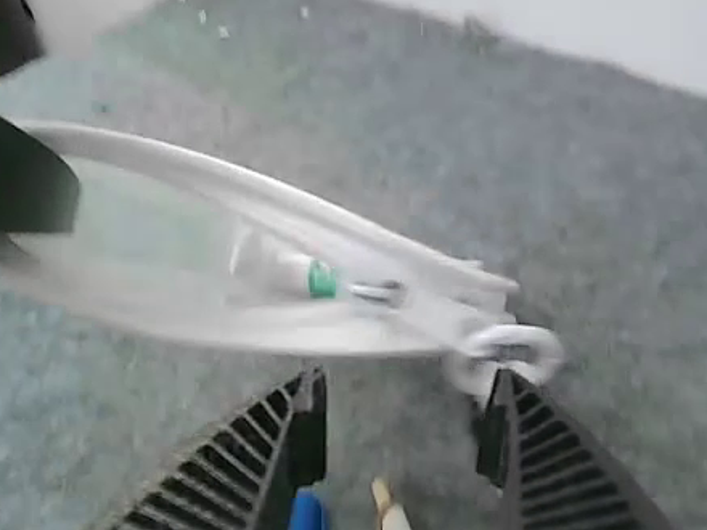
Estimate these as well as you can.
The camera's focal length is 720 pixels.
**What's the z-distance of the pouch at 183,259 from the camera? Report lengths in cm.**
18.9 centimeters

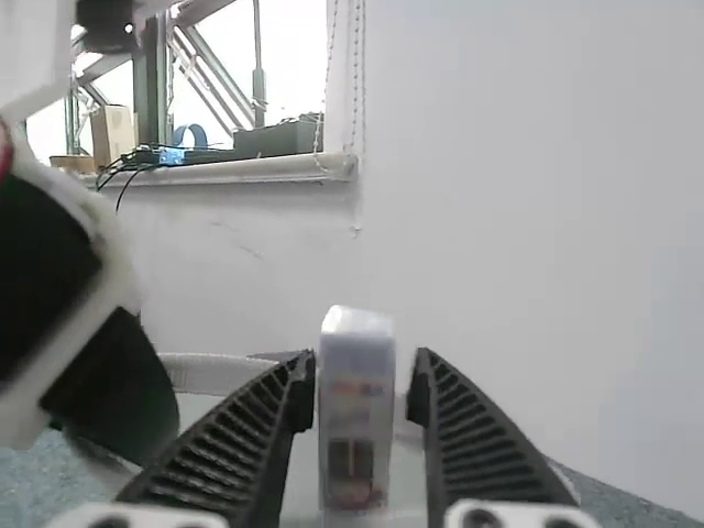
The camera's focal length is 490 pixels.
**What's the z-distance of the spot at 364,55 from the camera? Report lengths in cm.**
58.0 centimeters

